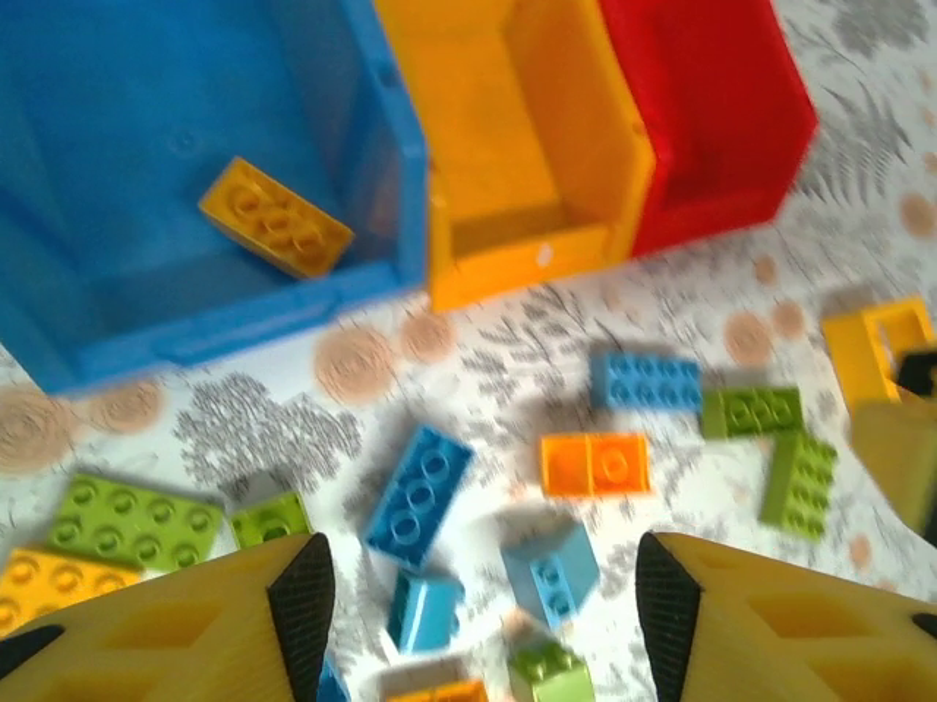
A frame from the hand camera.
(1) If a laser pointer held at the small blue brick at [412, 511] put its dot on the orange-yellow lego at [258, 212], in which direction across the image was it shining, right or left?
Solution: Left.
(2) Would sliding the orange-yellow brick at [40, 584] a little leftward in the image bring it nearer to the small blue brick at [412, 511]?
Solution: No.
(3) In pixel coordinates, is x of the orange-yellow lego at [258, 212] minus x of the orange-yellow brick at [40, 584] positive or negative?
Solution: Positive.
